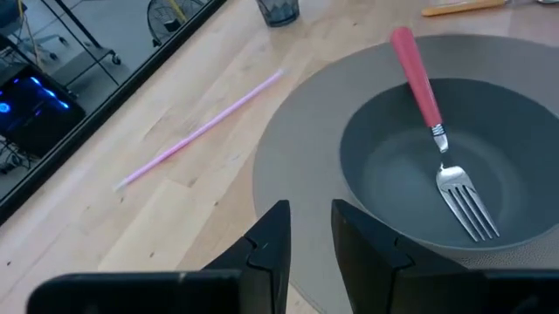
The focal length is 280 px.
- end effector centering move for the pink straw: Left by 2.5cm, then up by 2.6cm.
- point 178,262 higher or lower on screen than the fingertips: Lower.
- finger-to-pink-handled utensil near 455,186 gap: 18.4cm.
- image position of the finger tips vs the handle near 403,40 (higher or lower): Lower.
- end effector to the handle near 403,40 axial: 17.7cm.
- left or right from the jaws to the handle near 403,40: Right.
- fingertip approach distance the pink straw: 33.8cm.
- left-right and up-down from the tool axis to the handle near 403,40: Right by 9.7cm, then up by 7.0cm.
